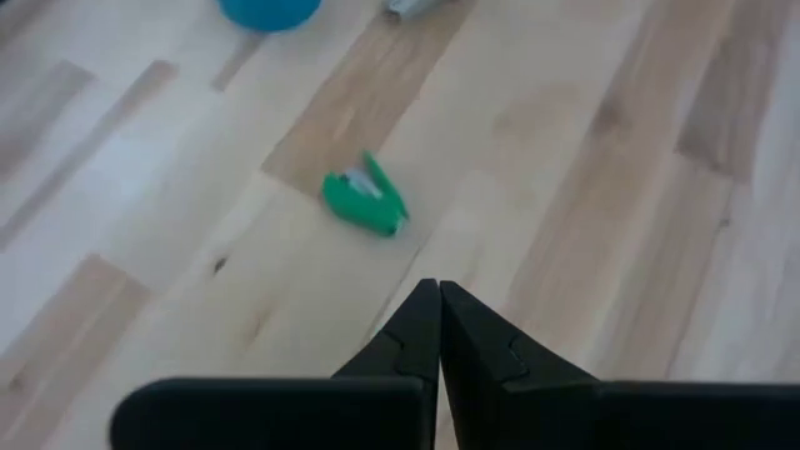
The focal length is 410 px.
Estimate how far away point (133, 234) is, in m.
0.191
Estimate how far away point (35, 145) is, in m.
0.204
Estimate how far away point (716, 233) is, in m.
0.193
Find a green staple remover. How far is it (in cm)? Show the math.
Position in the image: (363, 198)
Edge pixels: (345, 173), (389, 235)
Size in pixels = √((389 - 345)² + (235 - 173)²) = 76 px
True size ≈ 3.5 cm
Distance from the camera = focal length × true size / size in pixels = 410 × 3.5 / 76 = 18.9 cm
